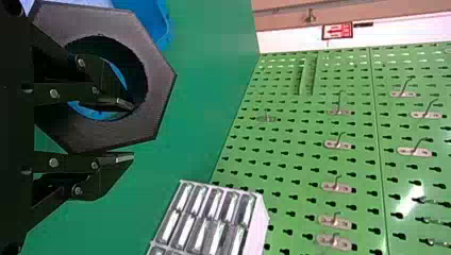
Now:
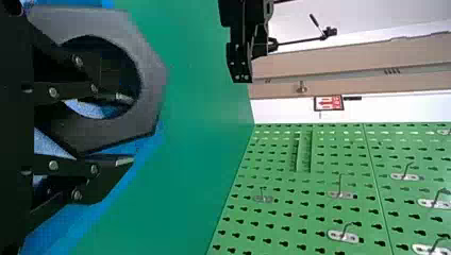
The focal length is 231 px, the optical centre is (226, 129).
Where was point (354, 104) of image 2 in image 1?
[364, 30]
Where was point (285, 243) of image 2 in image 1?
[286, 153]
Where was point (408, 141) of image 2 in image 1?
[413, 62]
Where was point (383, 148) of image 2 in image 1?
[386, 69]
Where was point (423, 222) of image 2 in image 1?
[412, 130]
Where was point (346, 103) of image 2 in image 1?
[356, 30]
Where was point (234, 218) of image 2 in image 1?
[241, 135]
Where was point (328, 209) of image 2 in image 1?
[326, 124]
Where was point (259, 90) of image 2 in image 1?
[266, 22]
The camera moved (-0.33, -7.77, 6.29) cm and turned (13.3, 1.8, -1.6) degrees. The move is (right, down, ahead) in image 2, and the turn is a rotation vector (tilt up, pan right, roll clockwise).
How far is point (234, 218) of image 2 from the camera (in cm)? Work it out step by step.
Match in image 1: (241, 135)
Lens distortion: small
Without the rotation = (241, 135) rotated by (-13.3, -1.8, 1.6) degrees = (233, 190)
Shift in y = 190 - 218 = -28 px
Pixels from centre = 190 - 129 = 61 px
Depth = (focal length * move down - pixels from centre * move ahead) / shift = (231 * (-7.77) - 61 * 6.29) / (-28) = (-1794.87 - 383.69) / (-28) = -2178.56 / (-28) = 77.8 cm
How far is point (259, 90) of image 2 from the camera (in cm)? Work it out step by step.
Match in image 1: (266, 22)
Lens distortion: small
Without the rotation = (266, 22) rotated by (-13.3, -1.8, 1.6) degrees = (258, 83)
Shift in y = 83 - 90 = -7 px, too small to triangulate
Depth by eye ≈ 183.1 cm
